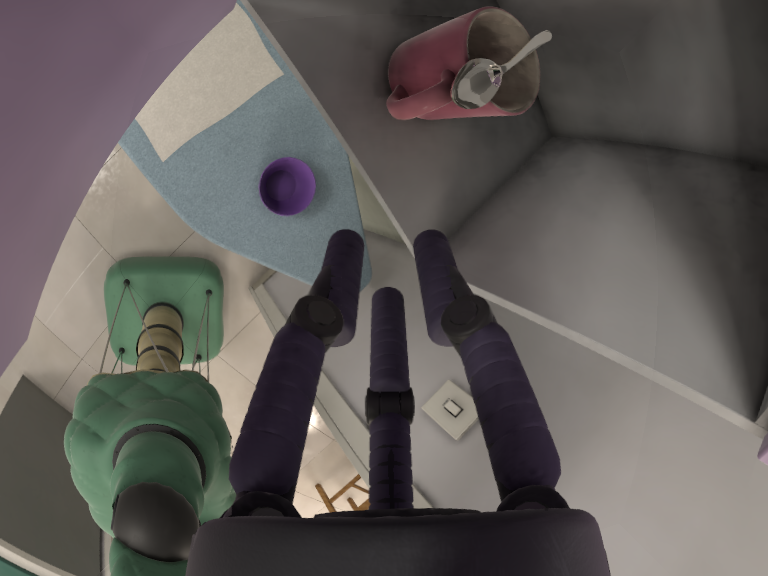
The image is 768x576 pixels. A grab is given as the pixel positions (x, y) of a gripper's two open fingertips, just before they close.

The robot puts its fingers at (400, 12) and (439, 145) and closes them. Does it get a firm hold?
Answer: No

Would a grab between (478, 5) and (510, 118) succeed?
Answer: Yes

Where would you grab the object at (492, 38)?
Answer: [[473, 6], [493, 124]]

